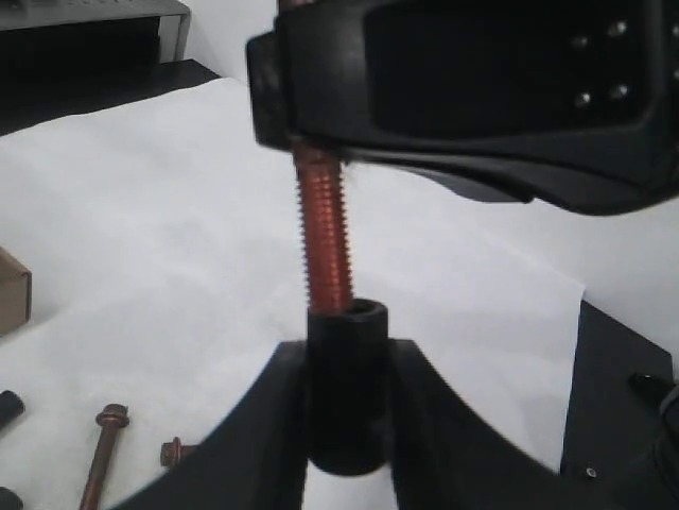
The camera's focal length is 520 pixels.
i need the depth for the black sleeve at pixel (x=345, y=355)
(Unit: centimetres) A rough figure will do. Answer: Around 10 centimetres.
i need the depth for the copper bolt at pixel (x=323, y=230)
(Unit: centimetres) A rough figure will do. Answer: Around 11 centimetres.
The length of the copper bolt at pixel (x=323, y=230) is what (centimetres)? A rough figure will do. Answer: Somewhere around 3 centimetres.
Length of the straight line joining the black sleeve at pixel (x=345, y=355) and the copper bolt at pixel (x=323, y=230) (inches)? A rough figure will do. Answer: It comes to 1 inch.
